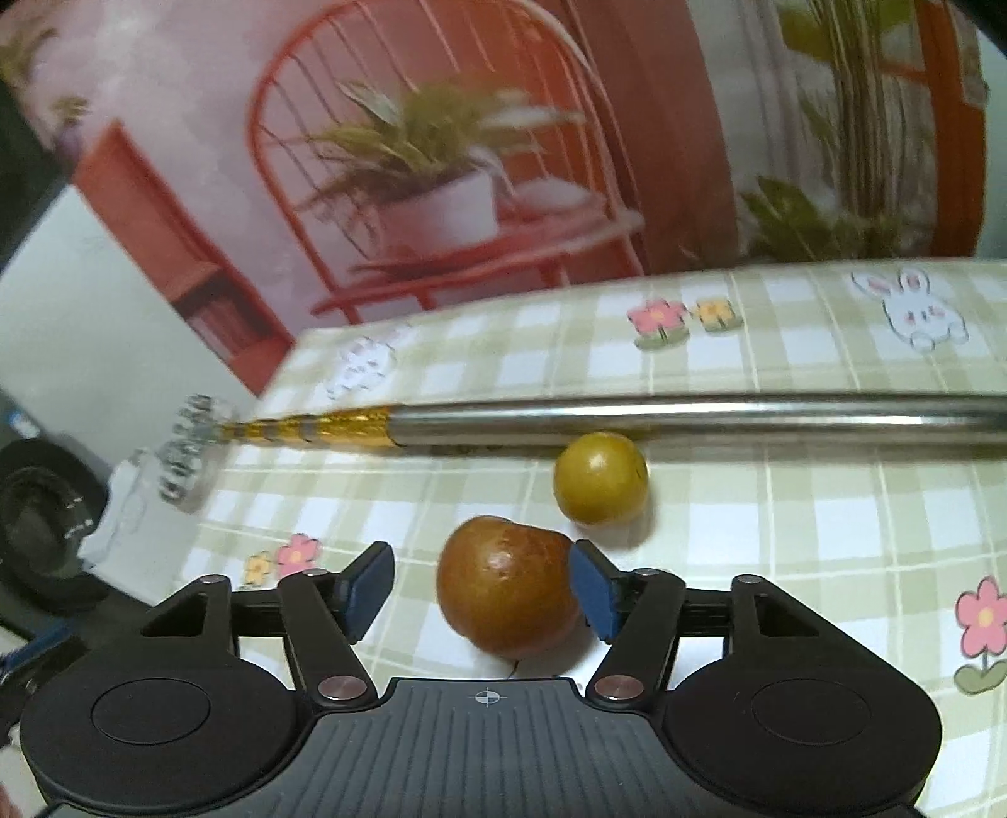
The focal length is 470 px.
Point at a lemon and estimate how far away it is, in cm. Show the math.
Pixel: (599, 476)
Endpoints: (553, 478), (648, 478)
Span in the image = 648 − 553 = 95 px
Actual span ≈ 4.4 cm
Distance from the camera = focal length × actual span ÷ span in the image = 470 × 4.4 ÷ 95 = 21.8 cm
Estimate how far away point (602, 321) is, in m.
0.326
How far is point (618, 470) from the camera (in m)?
0.199
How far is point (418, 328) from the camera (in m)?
0.418
